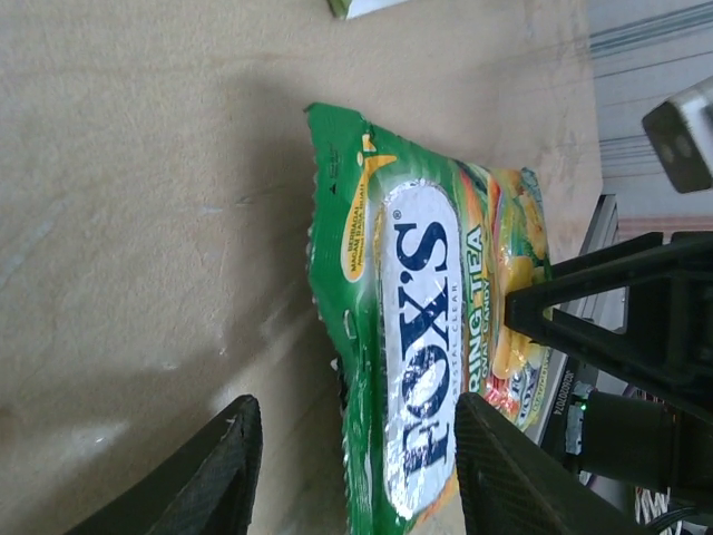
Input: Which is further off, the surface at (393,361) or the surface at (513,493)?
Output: The surface at (393,361).
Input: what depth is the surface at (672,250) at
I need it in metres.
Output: Approximately 0.149 meters.
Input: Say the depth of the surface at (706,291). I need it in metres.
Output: Approximately 0.147 meters.
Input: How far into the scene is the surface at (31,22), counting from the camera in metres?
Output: Approximately 0.071 meters.
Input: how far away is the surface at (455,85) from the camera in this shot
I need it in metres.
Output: Approximately 0.189 meters.
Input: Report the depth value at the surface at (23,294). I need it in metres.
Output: Approximately 0.071 meters.
